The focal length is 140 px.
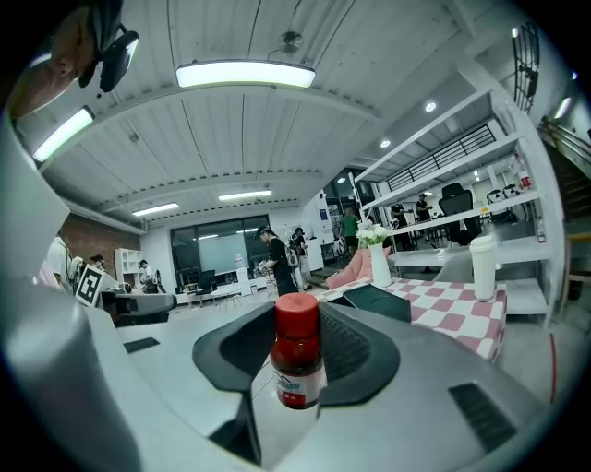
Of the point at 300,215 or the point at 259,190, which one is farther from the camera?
the point at 300,215

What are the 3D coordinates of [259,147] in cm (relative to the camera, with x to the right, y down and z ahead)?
(-63.6, -152.7, 213.5)

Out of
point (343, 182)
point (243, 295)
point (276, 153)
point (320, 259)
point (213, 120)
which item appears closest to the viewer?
point (213, 120)

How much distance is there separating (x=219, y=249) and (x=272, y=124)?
4.15 meters

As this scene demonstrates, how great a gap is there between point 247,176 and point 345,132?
7.079 feet

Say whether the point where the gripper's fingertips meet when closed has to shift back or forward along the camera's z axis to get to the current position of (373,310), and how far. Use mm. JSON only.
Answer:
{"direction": "forward", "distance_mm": 253}

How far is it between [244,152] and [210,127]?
0.76m

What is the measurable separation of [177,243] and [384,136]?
9.31 metres

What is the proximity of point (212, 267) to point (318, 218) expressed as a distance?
4.25 metres

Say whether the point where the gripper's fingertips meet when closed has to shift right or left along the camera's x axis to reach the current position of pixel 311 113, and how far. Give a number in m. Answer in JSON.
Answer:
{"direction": "right", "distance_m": 0.225}

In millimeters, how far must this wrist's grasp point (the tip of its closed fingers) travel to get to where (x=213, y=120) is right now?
2306

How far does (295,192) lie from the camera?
14.528 ft

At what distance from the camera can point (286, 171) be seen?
310.5cm

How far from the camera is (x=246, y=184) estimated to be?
333.3 centimetres

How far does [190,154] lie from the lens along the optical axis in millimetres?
1801

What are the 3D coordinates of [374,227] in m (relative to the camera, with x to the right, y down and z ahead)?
(0.413, -0.042, 0.685)

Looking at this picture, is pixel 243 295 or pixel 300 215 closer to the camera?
pixel 243 295

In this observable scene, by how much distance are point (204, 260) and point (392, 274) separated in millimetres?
5205

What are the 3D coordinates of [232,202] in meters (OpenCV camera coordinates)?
(-2.043, -1.041, 4.124)

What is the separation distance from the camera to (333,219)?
5.69 metres

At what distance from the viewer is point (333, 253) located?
5235 mm

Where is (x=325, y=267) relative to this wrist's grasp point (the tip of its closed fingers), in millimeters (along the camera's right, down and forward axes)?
(1000, 1080, 4587)

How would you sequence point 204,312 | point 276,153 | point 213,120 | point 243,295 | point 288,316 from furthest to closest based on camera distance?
point 243,295
point 204,312
point 276,153
point 213,120
point 288,316

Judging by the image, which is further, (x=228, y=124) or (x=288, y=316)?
(x=228, y=124)

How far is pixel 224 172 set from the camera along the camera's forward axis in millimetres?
2599

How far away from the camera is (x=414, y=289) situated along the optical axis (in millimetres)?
497

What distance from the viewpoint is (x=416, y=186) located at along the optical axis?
44.37 inches
